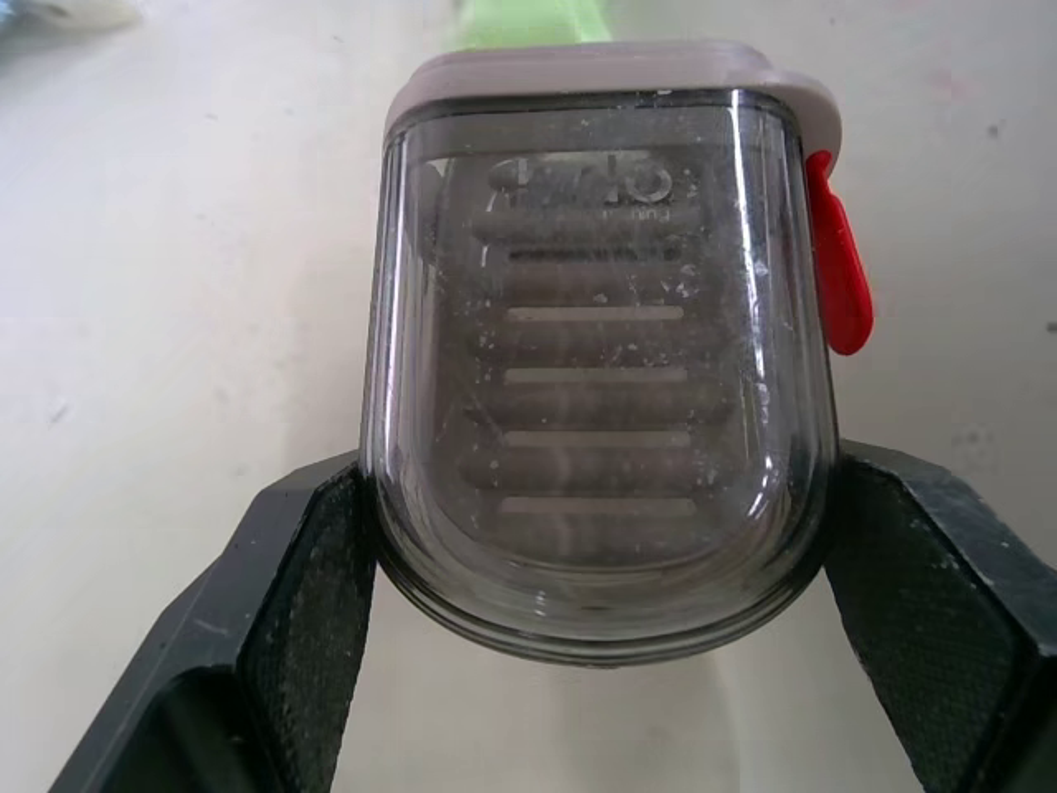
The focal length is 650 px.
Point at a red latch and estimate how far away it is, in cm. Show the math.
Pixel: (843, 280)
Edge pixels: (827, 153), (852, 353)
Apparent size = sqrt((852 - 827)**2 + (353 - 153)**2) = 202 px
Physical size ~ 3.3 cm
Distance from the camera = focal length * physical size / apparent size = 650 * 3.3 / 202 = 10.6 cm
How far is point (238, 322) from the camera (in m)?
0.18
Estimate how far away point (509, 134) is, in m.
0.10
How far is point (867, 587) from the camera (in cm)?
8.1
